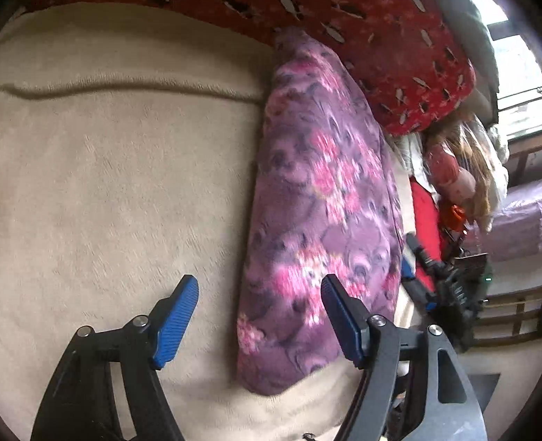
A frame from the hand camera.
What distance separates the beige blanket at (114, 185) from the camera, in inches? 4.3 in.
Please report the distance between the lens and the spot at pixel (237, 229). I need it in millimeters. 158 mm.
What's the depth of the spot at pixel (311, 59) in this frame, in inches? 6.7 in.
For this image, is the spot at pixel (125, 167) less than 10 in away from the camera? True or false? True.
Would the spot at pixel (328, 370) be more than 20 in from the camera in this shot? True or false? False.
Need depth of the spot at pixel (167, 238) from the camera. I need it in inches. 4.9 in.
